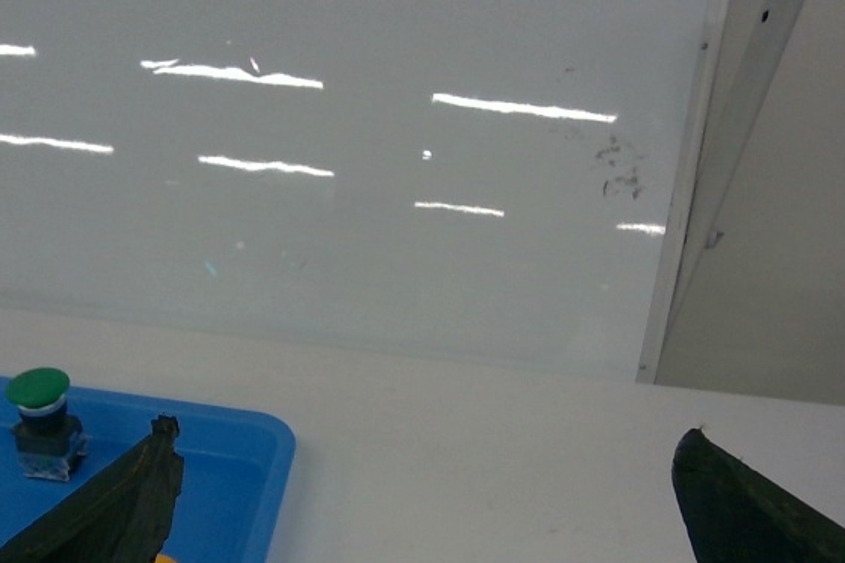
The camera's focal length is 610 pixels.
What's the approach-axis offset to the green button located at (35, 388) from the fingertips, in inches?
roughly 9.4in
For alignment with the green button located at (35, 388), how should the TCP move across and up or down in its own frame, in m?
0.232m left, 0.166m down
